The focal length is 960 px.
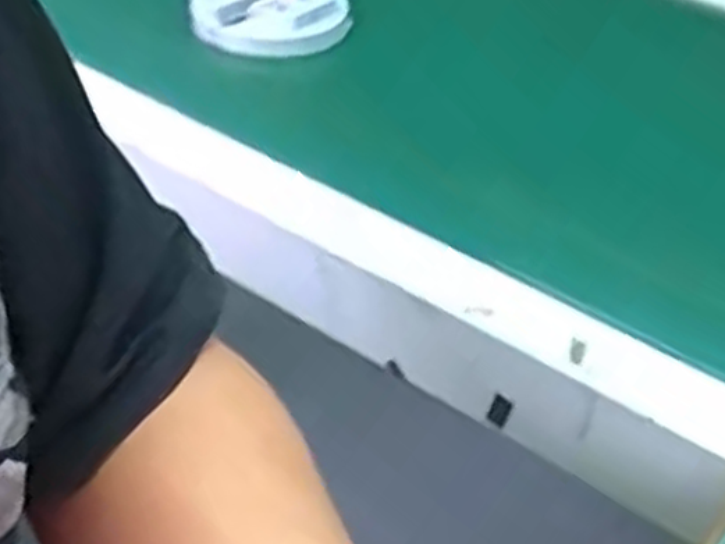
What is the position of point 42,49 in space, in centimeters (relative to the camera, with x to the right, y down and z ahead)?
(-8.7, -6.1, 27.8)

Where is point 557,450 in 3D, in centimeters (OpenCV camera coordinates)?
(9.0, 8.2, 43.6)

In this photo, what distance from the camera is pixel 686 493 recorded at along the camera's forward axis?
0.39 metres

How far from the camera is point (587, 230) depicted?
1.30 meters

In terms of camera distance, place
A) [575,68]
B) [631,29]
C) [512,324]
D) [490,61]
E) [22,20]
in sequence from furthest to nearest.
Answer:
1. [490,61]
2. [575,68]
3. [631,29]
4. [512,324]
5. [22,20]

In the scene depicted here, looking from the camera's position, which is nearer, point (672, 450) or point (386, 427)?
point (672, 450)

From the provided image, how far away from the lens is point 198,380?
0.985ft

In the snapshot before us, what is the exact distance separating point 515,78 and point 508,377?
809mm

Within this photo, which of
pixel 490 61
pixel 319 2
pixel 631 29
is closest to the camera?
pixel 319 2

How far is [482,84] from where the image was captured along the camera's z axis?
1251mm

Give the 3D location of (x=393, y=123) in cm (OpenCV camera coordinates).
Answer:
(4.8, -22.3, 147.3)

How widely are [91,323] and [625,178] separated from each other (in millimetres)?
987

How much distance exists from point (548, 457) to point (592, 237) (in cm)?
91.9

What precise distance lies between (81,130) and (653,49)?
730 mm

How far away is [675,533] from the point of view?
0.40 metres

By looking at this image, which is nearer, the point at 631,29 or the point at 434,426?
the point at 434,426

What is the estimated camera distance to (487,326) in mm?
431

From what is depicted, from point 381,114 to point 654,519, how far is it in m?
1.15

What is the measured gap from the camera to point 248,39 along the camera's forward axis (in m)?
0.65

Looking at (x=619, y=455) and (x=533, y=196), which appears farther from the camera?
(x=533, y=196)

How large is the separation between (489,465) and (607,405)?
9.0cm

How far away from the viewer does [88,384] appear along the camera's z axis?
288 millimetres

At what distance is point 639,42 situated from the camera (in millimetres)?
917
